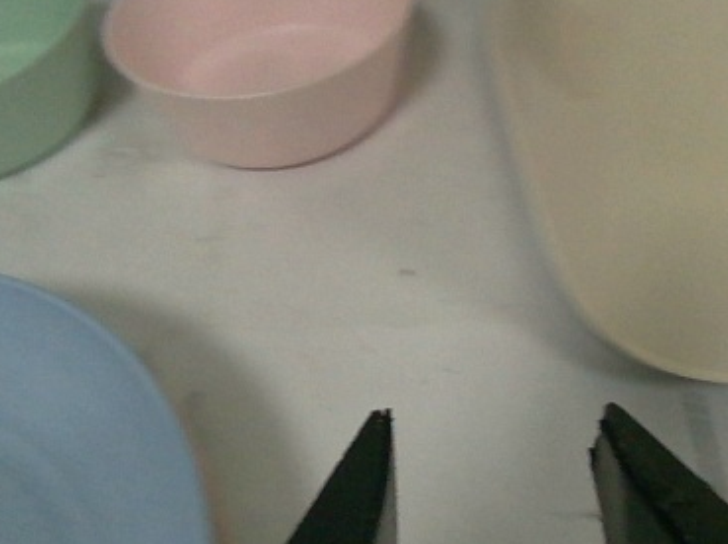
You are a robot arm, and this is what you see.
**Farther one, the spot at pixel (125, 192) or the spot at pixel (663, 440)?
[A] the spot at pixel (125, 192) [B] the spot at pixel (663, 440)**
A

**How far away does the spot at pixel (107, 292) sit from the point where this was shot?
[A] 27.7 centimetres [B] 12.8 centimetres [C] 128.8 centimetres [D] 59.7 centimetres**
A

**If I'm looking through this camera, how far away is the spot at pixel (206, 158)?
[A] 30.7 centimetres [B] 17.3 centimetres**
A

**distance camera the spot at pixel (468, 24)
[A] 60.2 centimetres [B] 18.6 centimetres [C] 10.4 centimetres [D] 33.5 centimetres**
D

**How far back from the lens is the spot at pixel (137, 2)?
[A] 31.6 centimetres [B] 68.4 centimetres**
A

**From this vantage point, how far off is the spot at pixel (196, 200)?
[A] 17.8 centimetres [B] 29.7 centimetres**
B

